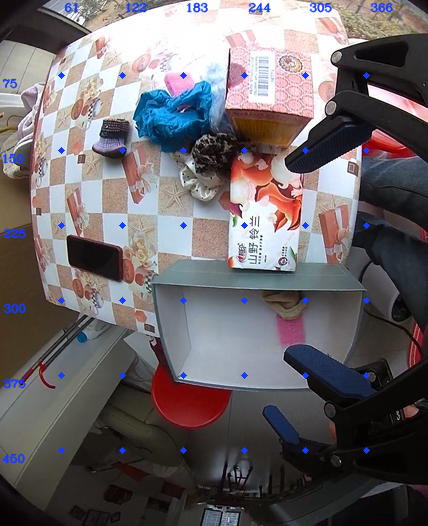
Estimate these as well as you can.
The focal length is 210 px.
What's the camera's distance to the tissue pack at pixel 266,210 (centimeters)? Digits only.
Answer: 24.6
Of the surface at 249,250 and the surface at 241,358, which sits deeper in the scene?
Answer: surface at 241,358
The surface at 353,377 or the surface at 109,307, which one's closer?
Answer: surface at 353,377
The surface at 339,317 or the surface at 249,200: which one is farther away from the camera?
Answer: surface at 339,317
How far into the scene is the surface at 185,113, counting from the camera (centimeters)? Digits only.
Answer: 20.6
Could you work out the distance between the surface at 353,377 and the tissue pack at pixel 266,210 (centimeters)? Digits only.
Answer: 21.5
